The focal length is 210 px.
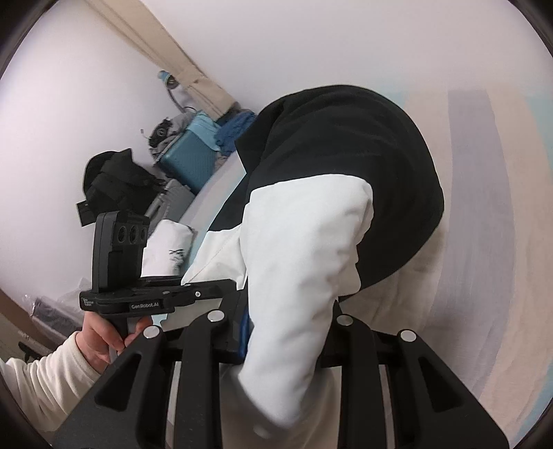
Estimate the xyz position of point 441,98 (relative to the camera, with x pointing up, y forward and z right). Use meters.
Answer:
(0.385, 0.431, 0.497)

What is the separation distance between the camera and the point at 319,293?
7.6cm

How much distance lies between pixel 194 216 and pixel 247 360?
88.7 cm

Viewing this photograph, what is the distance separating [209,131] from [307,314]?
1219 millimetres

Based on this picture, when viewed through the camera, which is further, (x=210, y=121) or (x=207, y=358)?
(x=210, y=121)

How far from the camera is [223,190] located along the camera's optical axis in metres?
0.865

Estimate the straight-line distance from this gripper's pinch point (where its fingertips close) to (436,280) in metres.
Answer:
0.271

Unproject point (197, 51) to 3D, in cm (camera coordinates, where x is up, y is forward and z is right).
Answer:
(92.0, 80.7, -43.7)

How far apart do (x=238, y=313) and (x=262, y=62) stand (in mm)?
1024

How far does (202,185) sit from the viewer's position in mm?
1121

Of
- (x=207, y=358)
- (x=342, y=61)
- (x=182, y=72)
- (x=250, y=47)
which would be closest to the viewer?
(x=207, y=358)

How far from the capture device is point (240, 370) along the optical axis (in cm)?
6.4

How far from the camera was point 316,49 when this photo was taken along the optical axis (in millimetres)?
601

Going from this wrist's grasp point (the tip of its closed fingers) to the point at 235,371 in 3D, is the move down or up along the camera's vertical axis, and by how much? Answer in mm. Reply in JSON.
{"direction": "down", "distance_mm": 19}

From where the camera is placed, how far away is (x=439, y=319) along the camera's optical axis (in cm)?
21.2

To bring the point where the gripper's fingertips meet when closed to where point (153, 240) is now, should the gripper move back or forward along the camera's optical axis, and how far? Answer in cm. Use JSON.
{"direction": "forward", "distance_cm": 55.8}

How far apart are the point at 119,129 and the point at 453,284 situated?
1537mm

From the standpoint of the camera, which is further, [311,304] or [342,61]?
[342,61]

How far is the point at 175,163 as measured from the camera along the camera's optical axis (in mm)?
1002

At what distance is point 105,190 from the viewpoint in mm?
818

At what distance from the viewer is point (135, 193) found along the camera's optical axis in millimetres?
919

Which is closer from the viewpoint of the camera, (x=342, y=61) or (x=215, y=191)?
(x=342, y=61)

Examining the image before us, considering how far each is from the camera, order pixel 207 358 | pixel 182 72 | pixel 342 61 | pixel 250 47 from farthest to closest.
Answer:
pixel 182 72
pixel 250 47
pixel 342 61
pixel 207 358

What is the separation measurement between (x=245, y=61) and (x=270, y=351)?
3.593 ft

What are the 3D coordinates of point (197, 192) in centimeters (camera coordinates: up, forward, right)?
(17.3, 112.2, -45.7)

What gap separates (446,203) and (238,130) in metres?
1.018

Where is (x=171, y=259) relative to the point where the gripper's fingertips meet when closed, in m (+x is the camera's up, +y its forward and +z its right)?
(-0.083, 0.521, -0.362)
